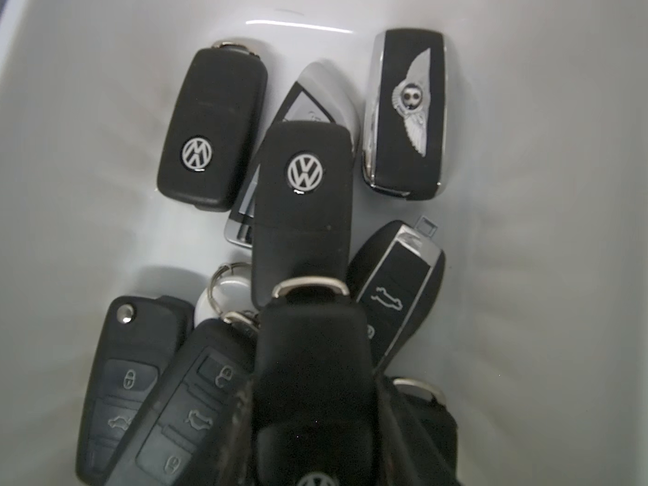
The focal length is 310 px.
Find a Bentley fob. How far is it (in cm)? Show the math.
Position in the image: (406, 111)
Edges: (397, 196), (417, 29)
Size in the image = sqrt((417 - 397)^2 + (196 - 29)^2) = 168 px
Physical size: about 6.4 cm
Distance from the camera = focal length * physical size / size in the image = 310 * 6.4 / 168 = 11.8 cm
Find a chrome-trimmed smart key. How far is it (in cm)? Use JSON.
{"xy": [397, 285], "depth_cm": 10.9}
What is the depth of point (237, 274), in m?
0.12
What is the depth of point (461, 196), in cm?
12.8
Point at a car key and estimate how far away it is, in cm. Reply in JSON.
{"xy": [314, 378], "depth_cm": 8.0}
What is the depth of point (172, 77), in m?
0.13
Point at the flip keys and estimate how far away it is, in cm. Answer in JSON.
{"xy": [130, 378], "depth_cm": 11.2}
